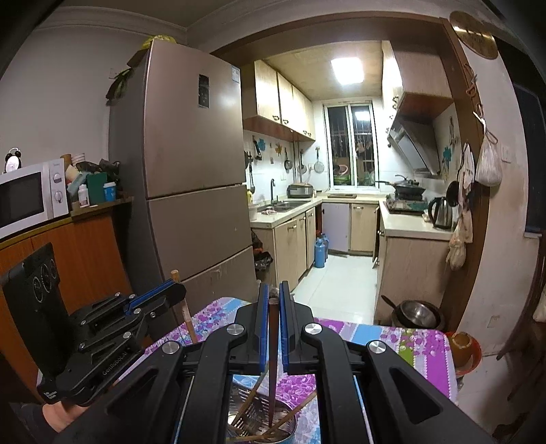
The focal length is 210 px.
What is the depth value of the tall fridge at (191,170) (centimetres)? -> 78.3
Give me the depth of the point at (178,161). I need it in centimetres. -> 72.5
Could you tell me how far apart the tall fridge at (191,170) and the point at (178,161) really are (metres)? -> 0.072
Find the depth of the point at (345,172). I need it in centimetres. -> 304.7
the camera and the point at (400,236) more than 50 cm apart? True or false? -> true
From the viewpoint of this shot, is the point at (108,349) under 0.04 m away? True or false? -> false
